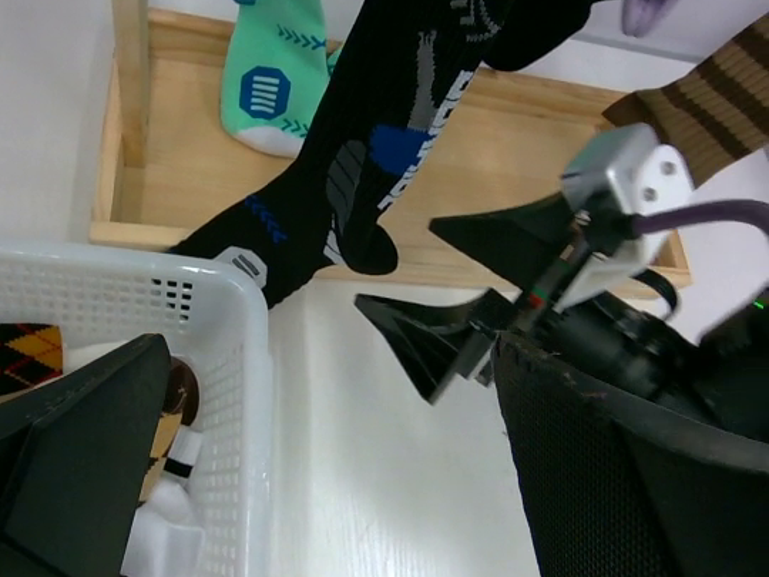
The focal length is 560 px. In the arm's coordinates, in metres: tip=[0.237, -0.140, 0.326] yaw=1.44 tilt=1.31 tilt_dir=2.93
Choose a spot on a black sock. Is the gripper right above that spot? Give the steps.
Black sock: at (437, 3)
Where the gripper would land: (222, 455)
Gap right in the picture ~ 0.042 m
Gap up in the picture ~ 0.134 m
Picture right, in the arm's axes = (cos(yaw), sin(yaw)) = (cos(1.44), sin(1.44)) = (0.130, 0.991)
Picture up, in the arm's axes = (-sin(yaw), cos(yaw)) = (-0.991, 0.130)
Move = gap right * picture right + gap up * picture up = 0.042 * (0.130, 0.991) + 0.134 * (-0.991, 0.130) = (-0.127, 0.059) m
Target = tip + move = (0.237, -0.140) + (-0.127, 0.059) = (0.110, -0.081) m
Length of the move = sqrt((-0.127)**2 + 0.059**2) = 0.140 m
Lined up (within 0.02 m)? 0.140 >= 0.02, so no
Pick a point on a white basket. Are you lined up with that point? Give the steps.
White basket: at (106, 295)
Where the gripper would land: (222, 455)
Gap right in the picture ~ -0.087 m
Gap up in the picture ~ 0.103 m
Picture right, in the arm's axes = (cos(yaw), sin(yaw)) = (cos(1.44), sin(1.44)) = (0.130, 0.991)
Picture up, in the arm's axes = (-sin(yaw), cos(yaw)) = (-0.991, 0.130)
Move = gap right * picture right + gap up * picture up = -0.087 * (0.130, 0.991) + 0.103 * (-0.991, 0.130) = (-0.113, -0.073) m
Target = tip + move = (0.237, -0.140) + (-0.113, -0.073) = (0.124, -0.213) m
Length of the move = sqrt((-0.113)**2 + (-0.073)**2) = 0.135 m
Lined up (within 0.02 m)? 0.135 >= 0.02, so no
